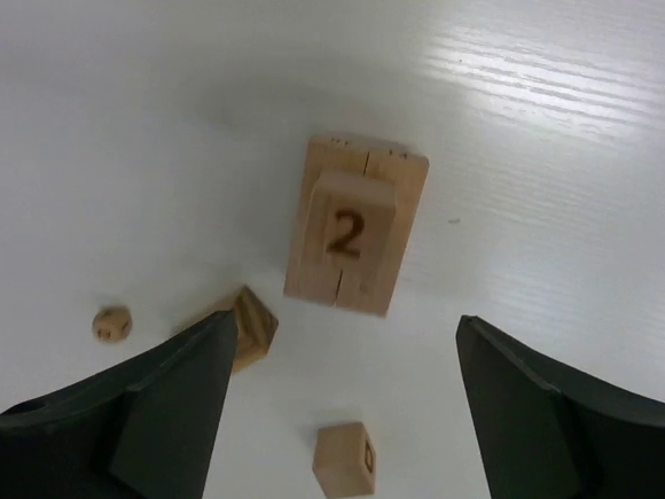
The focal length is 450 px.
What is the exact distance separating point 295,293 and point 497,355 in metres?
0.12

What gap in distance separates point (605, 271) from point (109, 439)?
0.23m

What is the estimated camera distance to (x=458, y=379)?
25.5 centimetres

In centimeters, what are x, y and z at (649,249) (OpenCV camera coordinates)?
(15.3, 0.0, 20.9)

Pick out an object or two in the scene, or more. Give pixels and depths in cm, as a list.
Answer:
- striped bar (249,327): 22.8 cm
- tower (347,232): 16.7 cm
- cube (345,459): 25.7 cm

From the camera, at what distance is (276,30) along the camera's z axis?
0.19m

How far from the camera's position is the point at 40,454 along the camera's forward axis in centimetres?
5.6

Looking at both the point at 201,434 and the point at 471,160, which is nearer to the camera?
the point at 201,434

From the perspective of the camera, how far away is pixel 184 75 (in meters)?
0.20

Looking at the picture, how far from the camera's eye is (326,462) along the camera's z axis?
260mm

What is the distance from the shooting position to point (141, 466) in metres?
0.08

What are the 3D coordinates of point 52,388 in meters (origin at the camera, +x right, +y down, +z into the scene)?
(-0.182, 0.090, 0.296)

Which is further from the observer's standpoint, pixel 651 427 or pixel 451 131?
pixel 451 131

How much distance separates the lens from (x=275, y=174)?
217mm

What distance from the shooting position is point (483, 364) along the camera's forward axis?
0.381ft

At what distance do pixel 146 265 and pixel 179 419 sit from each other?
0.16 metres

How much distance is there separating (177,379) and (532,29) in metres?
0.18

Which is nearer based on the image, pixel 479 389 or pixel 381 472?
pixel 479 389
